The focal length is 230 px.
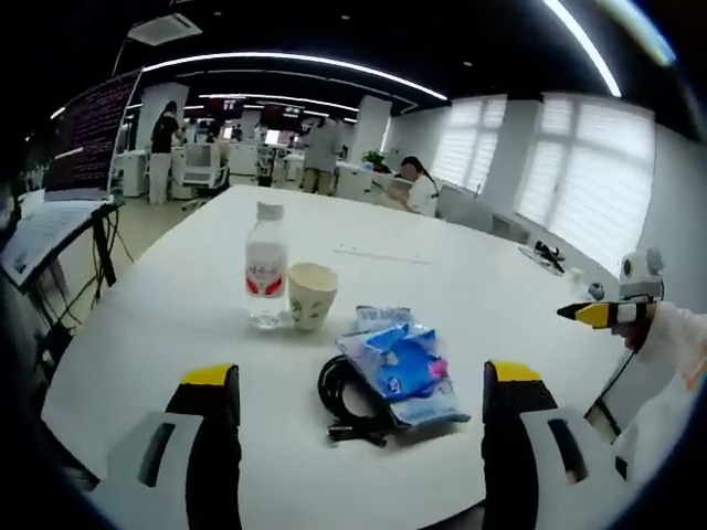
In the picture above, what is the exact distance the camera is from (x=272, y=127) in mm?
2862

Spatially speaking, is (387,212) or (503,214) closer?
(387,212)

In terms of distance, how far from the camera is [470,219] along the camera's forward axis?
6.255 ft

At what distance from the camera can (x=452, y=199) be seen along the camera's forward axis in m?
2.339

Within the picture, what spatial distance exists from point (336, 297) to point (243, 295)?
166mm

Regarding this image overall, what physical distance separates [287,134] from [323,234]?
320.2 centimetres

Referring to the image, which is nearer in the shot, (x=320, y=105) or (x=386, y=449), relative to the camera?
(x=386, y=449)

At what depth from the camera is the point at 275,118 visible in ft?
9.147

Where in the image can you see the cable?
(345,400)

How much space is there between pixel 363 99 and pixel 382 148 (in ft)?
5.167

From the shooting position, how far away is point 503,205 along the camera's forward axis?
2.784 metres

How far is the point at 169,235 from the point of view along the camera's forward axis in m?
0.445

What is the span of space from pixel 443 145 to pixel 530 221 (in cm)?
281.5

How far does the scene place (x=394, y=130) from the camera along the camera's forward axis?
643.0cm

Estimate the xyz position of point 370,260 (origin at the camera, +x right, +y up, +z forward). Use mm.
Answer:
(25, 9, 594)

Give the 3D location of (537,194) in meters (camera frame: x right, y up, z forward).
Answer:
(2.188, 0.853, 2.192)

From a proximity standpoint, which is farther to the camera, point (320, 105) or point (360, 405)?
point (320, 105)

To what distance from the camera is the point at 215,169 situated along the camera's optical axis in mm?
2341
